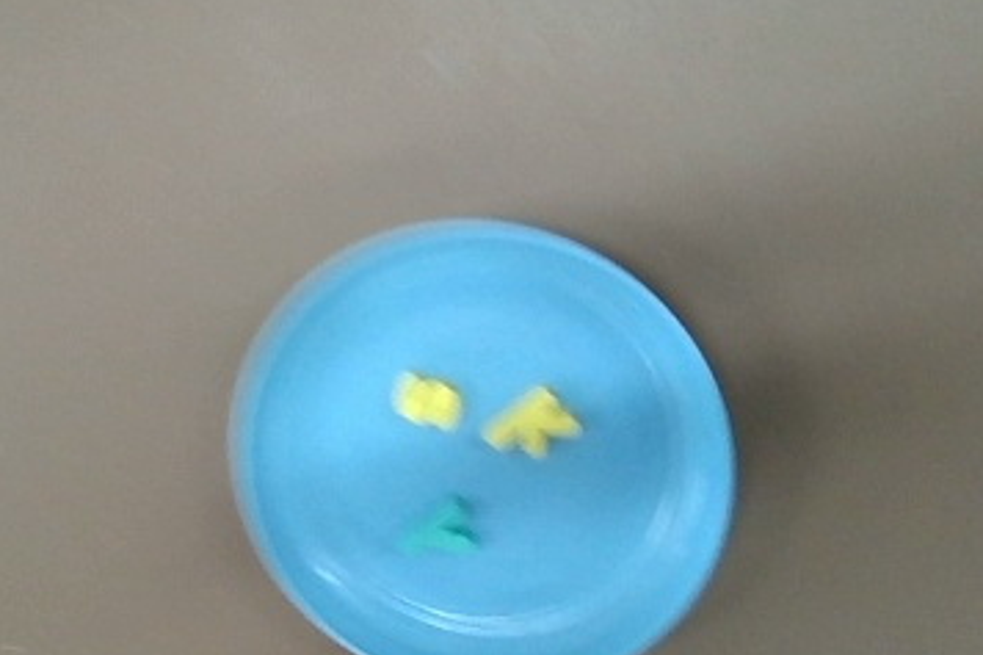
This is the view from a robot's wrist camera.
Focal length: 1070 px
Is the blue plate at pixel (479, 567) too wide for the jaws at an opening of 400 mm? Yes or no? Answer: no
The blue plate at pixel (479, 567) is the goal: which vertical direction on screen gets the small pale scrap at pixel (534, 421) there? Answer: down
